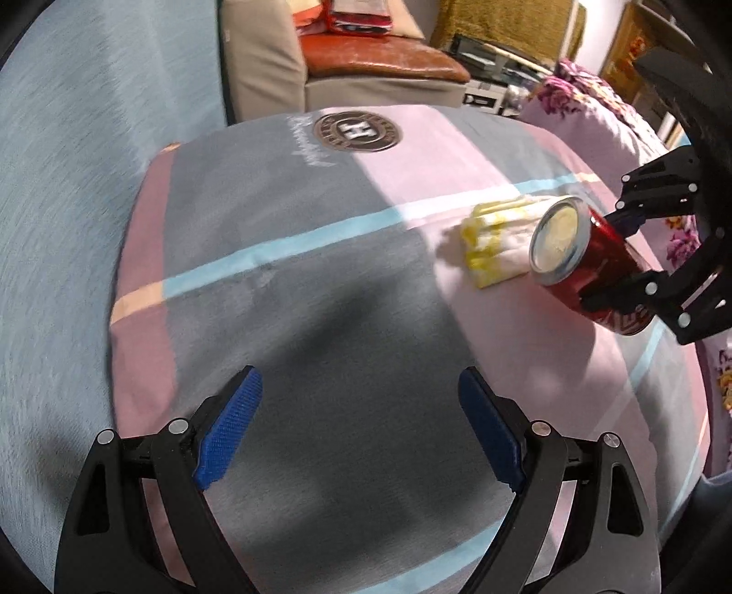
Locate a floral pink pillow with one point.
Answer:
(609, 133)

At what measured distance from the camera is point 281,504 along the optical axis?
0.325 ft

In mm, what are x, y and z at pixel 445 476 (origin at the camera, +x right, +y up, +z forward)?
(43, -87, 112)

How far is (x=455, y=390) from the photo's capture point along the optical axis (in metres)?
0.13

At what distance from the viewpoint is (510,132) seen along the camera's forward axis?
283 millimetres

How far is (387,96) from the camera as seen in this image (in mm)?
792

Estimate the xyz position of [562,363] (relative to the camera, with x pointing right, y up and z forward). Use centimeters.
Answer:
(13.2, -4.2, 14.3)

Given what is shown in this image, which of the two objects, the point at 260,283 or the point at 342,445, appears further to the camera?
the point at 260,283

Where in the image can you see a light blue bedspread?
(69, 183)

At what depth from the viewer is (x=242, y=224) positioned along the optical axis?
0.553ft

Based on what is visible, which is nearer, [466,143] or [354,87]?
[466,143]

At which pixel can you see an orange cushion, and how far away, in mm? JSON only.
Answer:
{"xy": [384, 60], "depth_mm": 686}

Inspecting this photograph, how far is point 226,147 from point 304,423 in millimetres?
235

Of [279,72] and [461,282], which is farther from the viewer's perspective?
[279,72]

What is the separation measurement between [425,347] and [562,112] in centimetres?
79.9

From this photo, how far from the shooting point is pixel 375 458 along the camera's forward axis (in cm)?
11.5

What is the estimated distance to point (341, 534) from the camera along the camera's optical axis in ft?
0.31

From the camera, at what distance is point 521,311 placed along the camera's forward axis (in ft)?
0.52

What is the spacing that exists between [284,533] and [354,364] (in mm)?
93

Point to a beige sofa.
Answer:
[266,60]

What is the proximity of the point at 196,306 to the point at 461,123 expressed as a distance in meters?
0.32
